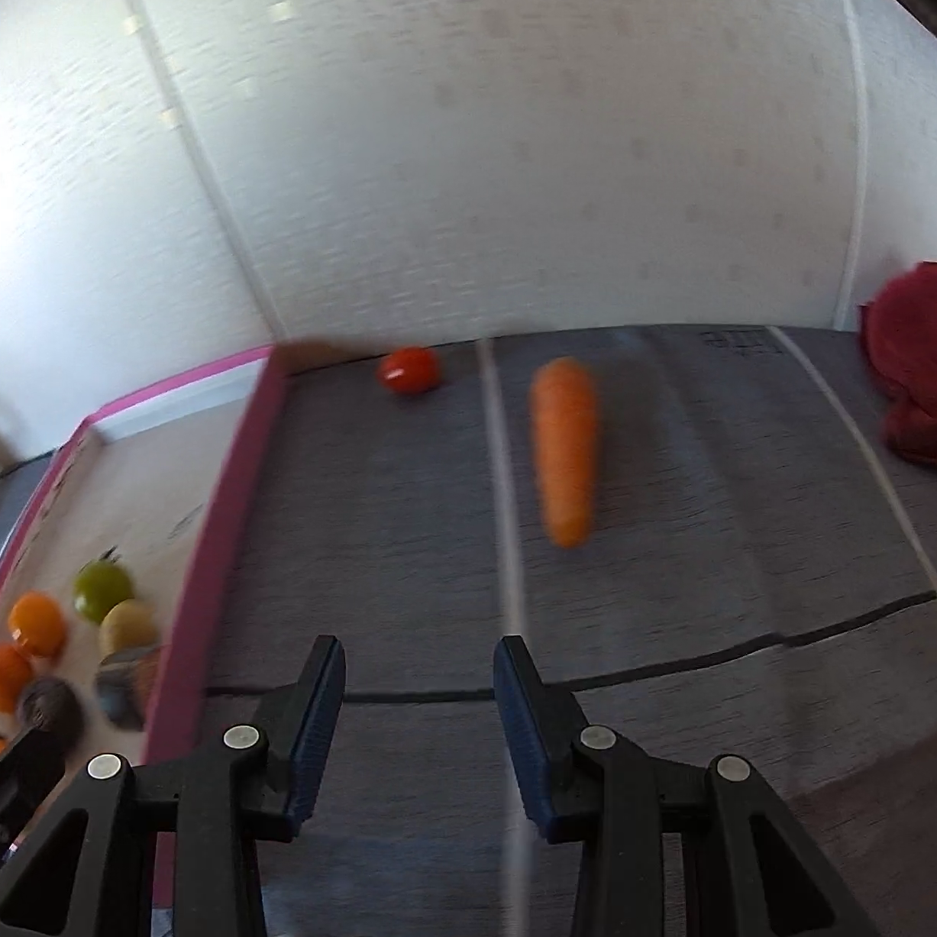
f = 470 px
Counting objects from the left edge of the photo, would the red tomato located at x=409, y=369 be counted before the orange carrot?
yes
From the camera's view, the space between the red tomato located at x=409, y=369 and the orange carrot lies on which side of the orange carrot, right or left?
left
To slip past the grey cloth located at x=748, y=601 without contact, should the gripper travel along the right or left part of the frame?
left
